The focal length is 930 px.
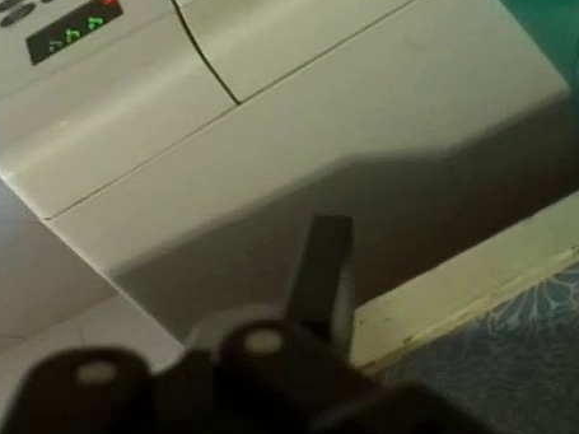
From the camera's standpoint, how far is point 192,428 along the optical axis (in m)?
0.12

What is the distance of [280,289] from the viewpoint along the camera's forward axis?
1.343 feet

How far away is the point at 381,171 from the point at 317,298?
0.26 metres

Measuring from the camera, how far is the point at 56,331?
2.458ft

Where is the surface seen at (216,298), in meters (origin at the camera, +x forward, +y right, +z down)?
(0.400, -0.029, 0.033)

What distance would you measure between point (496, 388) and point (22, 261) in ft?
1.49

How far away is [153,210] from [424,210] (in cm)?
12.0

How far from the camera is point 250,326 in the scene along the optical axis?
0.393 feet

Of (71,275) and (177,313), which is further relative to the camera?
(71,275)

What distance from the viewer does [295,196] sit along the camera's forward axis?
37.5cm

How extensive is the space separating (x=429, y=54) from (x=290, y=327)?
0.25 metres

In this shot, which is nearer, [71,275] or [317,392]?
[317,392]

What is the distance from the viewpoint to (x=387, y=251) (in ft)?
1.36

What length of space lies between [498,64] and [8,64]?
0.612 feet

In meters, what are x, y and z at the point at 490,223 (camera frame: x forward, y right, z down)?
(0.428, 0.094, 0.003)

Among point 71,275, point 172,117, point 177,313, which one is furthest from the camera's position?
point 71,275

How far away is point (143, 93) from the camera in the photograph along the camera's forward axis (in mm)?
325

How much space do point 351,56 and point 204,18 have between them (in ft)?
0.18

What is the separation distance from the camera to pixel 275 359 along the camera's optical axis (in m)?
0.11

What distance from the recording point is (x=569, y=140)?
411 mm

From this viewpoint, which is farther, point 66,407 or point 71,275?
point 71,275

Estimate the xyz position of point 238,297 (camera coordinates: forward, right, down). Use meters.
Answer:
(0.403, -0.020, 0.033)

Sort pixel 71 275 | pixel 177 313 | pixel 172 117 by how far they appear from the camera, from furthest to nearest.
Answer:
pixel 71 275, pixel 177 313, pixel 172 117
